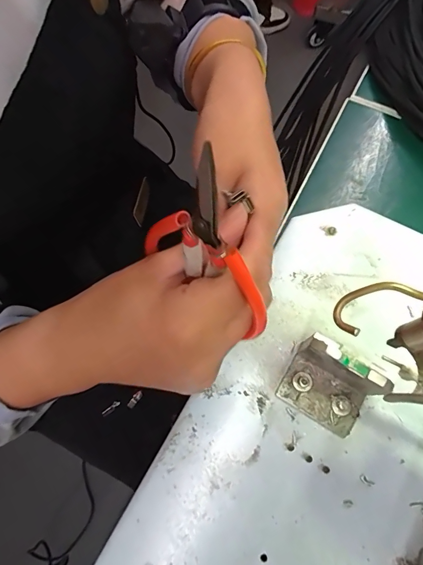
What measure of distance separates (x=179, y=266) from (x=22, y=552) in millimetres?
1015

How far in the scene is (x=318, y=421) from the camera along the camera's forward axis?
0.763 ft

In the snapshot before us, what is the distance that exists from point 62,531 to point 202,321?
35.73 inches

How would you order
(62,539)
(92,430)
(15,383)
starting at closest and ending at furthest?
(15,383)
(92,430)
(62,539)

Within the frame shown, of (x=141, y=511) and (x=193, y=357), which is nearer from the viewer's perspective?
(x=193, y=357)

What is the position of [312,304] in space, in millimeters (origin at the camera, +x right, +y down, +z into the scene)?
(70, 15, 257)

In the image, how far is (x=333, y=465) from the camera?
0.23 meters

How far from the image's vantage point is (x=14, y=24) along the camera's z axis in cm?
19.5

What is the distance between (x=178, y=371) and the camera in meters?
0.16

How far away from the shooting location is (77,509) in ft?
2.79

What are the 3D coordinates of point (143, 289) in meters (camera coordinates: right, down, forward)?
(-0.030, 0.003, 0.164)

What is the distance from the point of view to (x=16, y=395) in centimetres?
20.8

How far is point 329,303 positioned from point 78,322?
0.17 m

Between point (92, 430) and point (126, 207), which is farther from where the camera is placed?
point (92, 430)

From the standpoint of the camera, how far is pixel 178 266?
0.18 metres

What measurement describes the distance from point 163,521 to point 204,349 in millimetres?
133

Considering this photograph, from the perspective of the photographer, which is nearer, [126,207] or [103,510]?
[126,207]

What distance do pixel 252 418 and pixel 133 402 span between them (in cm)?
23.4

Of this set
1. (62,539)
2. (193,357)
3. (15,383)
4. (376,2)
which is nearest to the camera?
(193,357)

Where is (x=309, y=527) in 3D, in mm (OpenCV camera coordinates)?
(58, 144, 216)

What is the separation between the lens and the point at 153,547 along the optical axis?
0.706ft

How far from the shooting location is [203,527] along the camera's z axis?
0.713ft

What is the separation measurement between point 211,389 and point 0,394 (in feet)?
0.41
